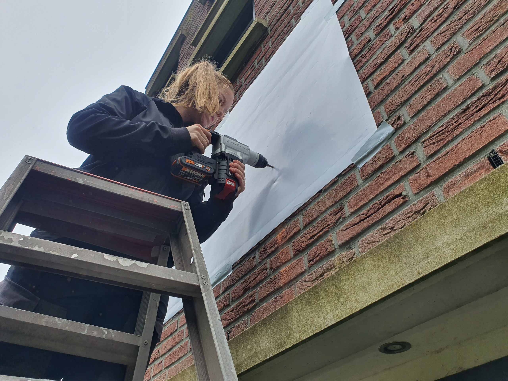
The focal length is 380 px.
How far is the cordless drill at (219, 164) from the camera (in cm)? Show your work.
Opposite edges: (170, 171), (272, 166)
Real size ≈ 31.4 cm
Size in the image = sqrt((272 - 170)^2 + (171 - 166)^2) = 102 px
Distance from the camera = focal length * real size / size in the image = 380 * 31.4 / 102 = 117.0 cm
